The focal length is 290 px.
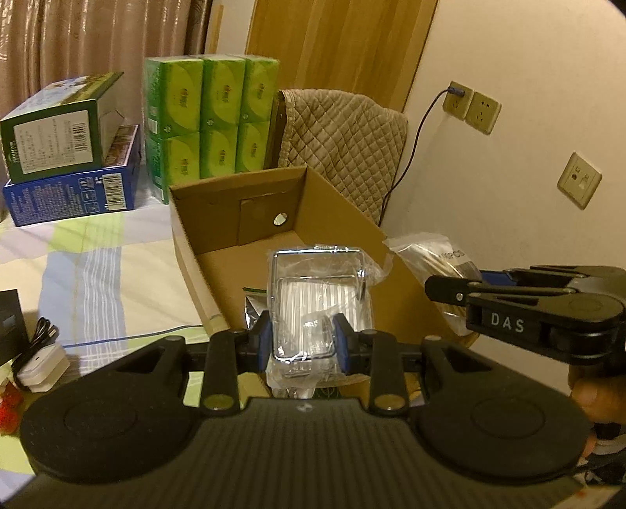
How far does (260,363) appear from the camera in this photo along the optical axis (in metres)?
0.103

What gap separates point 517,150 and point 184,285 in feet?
2.369

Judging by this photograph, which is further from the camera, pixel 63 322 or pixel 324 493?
pixel 63 322

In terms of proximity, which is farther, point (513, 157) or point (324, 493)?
point (513, 157)

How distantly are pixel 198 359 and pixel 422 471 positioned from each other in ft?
0.266

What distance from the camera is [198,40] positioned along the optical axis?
1026 mm

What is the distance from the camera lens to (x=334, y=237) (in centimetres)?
42.5

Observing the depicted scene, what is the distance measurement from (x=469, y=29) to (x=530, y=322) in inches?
32.06

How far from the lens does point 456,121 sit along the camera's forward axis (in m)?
0.648

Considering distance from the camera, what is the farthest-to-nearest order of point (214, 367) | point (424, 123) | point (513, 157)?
point (424, 123)
point (513, 157)
point (214, 367)

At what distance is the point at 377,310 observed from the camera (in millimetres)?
383

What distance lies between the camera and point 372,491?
0.035 metres

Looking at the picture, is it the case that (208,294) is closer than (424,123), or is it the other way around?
(208,294)

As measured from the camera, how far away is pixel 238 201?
40.3 cm

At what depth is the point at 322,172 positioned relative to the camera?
736 millimetres

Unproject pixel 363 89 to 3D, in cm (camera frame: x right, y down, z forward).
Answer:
(15.9, -43.1, 70.3)

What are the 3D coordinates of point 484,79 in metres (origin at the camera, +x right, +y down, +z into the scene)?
(0.444, -0.419, 0.534)

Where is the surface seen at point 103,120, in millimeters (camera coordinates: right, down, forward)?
(-344, -219, 377)

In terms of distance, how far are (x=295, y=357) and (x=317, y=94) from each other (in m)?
0.644

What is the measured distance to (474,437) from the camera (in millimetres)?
43

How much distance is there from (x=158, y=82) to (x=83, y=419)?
47.0 centimetres

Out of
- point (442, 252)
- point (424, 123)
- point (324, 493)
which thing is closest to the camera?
point (324, 493)

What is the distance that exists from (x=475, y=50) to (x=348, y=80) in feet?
1.189
